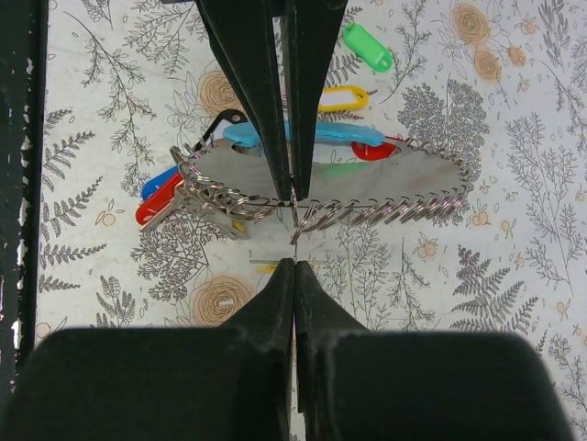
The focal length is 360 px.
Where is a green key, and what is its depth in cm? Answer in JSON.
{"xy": [367, 47], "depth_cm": 28.5}
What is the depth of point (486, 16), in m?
0.329
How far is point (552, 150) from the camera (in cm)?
33.1
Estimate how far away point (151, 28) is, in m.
0.245
